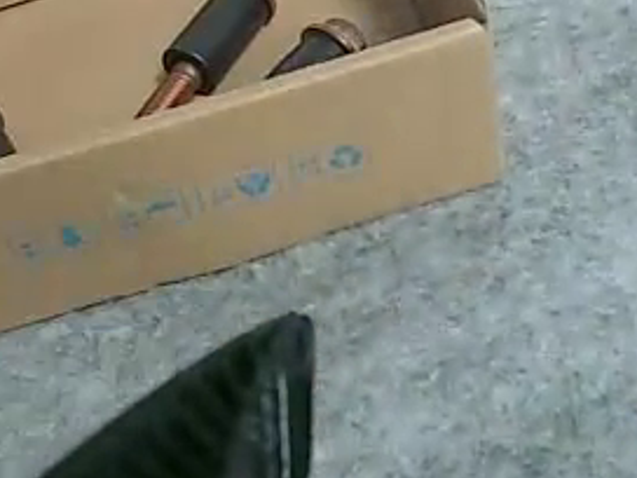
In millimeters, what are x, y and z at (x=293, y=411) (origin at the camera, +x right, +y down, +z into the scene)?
(-3, 19, 117)

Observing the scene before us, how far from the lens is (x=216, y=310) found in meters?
0.265

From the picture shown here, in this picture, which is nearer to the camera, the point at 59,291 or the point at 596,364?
the point at 596,364

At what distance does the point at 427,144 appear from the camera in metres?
0.258

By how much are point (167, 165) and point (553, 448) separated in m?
0.106

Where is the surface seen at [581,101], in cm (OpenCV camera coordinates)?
(7.3, -3.8, 28.8)

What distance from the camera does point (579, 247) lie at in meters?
0.255

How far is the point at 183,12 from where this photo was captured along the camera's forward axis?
0.352 metres

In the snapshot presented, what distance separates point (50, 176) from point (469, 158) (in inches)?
3.98

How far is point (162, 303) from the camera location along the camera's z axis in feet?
0.890

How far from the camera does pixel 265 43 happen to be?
332 mm

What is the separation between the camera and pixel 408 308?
25.3 centimetres

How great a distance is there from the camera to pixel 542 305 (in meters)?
0.246

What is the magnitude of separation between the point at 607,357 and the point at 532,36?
116mm

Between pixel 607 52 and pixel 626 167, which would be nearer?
pixel 626 167
